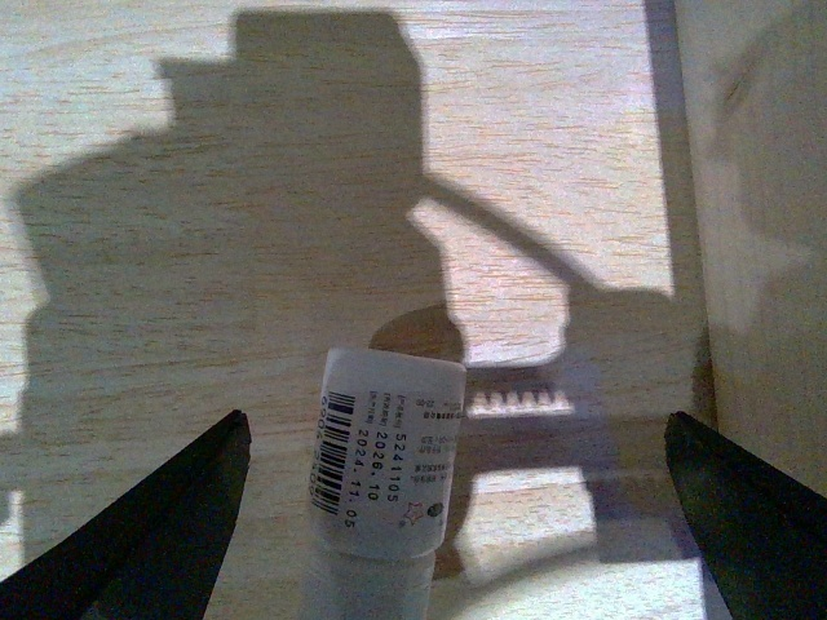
left/right distance from the fingertips to the medicine bottle near [384, 452]
(in inches) Number only. Use signs: + is right.
Answer: -0.5
